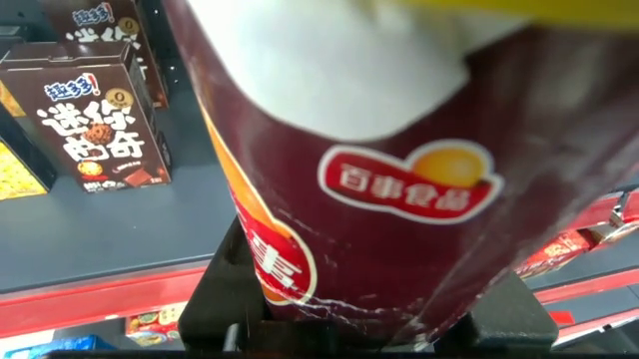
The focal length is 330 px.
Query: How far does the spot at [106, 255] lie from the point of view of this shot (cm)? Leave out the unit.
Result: 31.4
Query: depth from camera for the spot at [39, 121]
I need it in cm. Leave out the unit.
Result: 28.1
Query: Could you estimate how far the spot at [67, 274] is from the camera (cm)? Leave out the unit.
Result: 30.0
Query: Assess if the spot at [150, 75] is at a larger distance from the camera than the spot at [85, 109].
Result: yep
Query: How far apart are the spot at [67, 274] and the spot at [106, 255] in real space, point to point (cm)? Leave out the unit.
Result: 3.3
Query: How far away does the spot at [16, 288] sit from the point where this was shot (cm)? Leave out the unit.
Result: 29.0
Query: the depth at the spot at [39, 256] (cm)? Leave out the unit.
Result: 30.8
